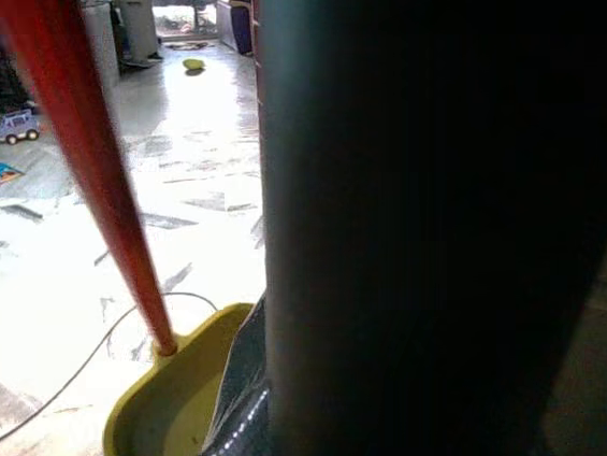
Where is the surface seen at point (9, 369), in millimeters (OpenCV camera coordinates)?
(-684, 328, 1032)

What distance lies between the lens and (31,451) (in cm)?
88.0

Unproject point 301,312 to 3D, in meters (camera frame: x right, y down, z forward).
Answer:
(0.000, 0.015, 0.079)

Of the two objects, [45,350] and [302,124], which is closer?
[302,124]

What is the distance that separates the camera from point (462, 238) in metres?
0.064

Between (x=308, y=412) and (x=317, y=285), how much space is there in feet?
0.076

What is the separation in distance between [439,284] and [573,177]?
0.024 metres

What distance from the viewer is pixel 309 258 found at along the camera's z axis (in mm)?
72

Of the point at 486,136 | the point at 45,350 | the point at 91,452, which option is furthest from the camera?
the point at 45,350

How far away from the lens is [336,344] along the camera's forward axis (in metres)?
0.074

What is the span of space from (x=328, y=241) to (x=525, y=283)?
3.1 cm

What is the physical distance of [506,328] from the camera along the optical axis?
68mm

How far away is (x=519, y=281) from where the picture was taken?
0.066 meters

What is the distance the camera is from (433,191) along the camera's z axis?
0.203ft

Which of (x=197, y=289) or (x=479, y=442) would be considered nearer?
(x=479, y=442)

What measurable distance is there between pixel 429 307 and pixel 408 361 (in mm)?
10

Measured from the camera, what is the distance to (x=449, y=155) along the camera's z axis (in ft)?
0.199

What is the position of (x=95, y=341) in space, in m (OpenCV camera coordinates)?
(-0.516, 0.281, 1.093)

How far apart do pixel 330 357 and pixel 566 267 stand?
4.0 cm

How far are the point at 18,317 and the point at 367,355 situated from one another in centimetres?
134.7

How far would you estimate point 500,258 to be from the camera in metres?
0.064

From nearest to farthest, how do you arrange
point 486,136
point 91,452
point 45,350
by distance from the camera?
point 486,136 → point 91,452 → point 45,350

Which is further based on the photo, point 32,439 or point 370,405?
point 32,439
